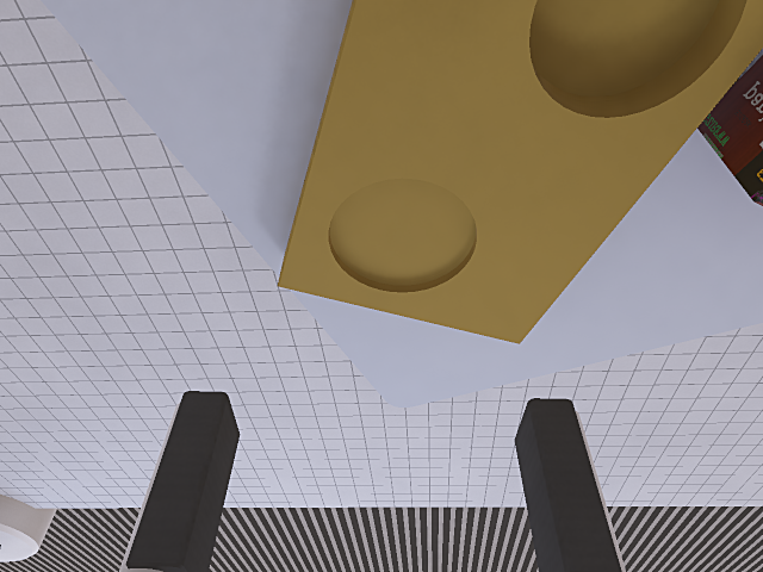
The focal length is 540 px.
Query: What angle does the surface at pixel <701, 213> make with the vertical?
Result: Approximately 90°
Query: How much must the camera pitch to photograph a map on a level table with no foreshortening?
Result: Approximately 45°
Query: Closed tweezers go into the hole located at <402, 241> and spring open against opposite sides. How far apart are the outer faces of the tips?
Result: Approximately 1.9 in
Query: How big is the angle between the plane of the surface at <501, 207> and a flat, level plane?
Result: Approximately 0°
